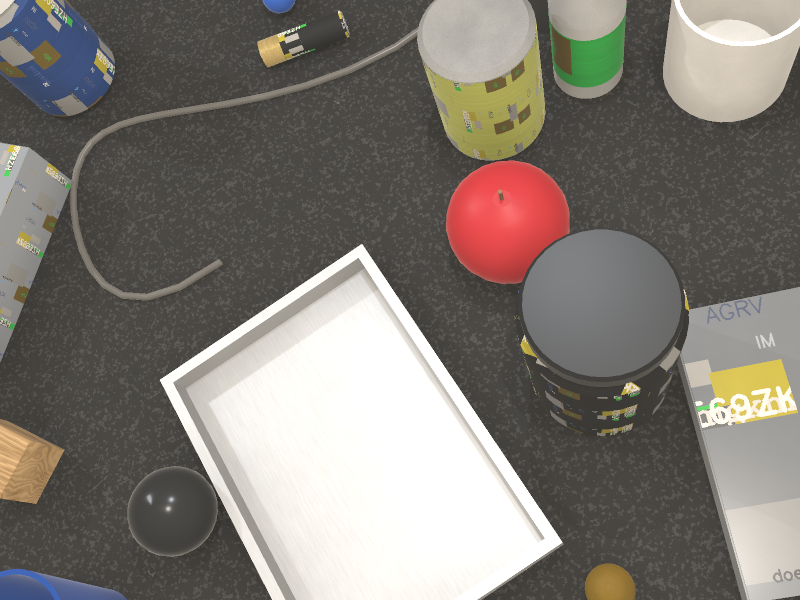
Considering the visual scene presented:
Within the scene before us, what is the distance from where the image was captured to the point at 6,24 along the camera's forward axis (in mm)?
603

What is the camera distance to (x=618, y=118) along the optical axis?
60.9 centimetres

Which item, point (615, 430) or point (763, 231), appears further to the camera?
point (763, 231)

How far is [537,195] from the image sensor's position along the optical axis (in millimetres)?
529

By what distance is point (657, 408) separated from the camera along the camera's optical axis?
1.742ft

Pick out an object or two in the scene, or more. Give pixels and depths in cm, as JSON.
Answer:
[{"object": "battery", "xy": [303, 39], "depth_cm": 66.6}, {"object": "can", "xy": [484, 74], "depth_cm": 51.8}]

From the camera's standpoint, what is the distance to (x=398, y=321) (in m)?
0.59

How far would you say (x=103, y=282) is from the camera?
2.136ft

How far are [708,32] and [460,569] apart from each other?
16.06 inches

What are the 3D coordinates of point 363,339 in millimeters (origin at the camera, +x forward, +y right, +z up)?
(594, -25, -27)

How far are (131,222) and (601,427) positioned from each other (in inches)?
15.32

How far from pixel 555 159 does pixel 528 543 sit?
0.865 ft

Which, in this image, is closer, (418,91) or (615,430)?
(615,430)

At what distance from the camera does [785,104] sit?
0.59m

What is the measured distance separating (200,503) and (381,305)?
0.18m

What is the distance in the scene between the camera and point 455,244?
21.62 inches

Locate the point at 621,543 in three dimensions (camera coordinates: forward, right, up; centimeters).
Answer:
(52.0, 13.4, -14.7)

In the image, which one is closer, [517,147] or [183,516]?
[183,516]
